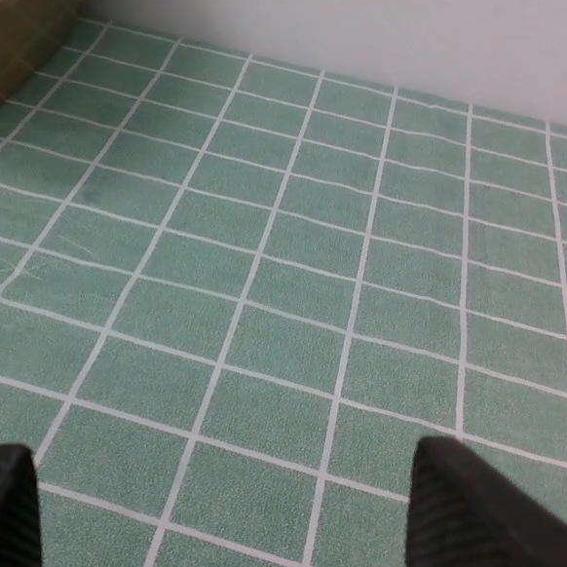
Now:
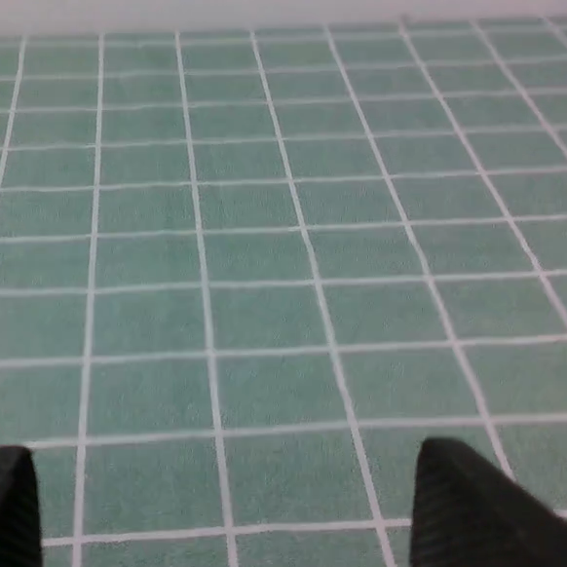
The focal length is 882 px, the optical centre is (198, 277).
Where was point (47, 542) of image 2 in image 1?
[276, 559]
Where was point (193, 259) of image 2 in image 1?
[453, 335]
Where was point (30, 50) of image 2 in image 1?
[326, 85]
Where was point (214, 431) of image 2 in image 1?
hidden
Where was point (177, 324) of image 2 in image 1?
[428, 394]
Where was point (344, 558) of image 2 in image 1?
out of view
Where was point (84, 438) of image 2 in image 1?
[324, 473]
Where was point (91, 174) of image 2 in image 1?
[364, 221]
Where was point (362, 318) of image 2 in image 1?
out of view
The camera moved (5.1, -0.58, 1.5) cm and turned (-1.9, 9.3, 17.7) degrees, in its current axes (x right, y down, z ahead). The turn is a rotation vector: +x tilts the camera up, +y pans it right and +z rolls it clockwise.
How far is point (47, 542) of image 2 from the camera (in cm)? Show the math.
In image 1: (276, 559)
Lens distortion: small
Corrected for the turn = (276, 559) rotated by (1.9, -9.3, -17.7) degrees = (211, 511)
Shift in x = 211 - 47 = 164 px
Pixels from centre = 211 - 198 = 13 px
Depth = (focal length · move right - pixels from centre · move ahead) / shift = (882 · 5.1 - 13 · 1.5) / 164 = (4498.2 - 19.5) / 164 = 4478.7 / 164 = 27.3 cm
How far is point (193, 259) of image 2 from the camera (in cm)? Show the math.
In image 1: (453, 335)
Lens distortion: small
Corrected for the turn = (453, 335) rotated by (1.9, -9.3, -17.7) degrees = (307, 249)
Shift in x = 307 - 193 = 114 px
Pixels from centre = 307 - 198 = 109 px
Depth = (focal length · move right - pixels from centre · move ahead) / shift = (882 · 5.1 - 109 · 1.5) / 114 = (4498.2 - 163.5) / 114 = 4334.7 / 114 = 38.0 cm
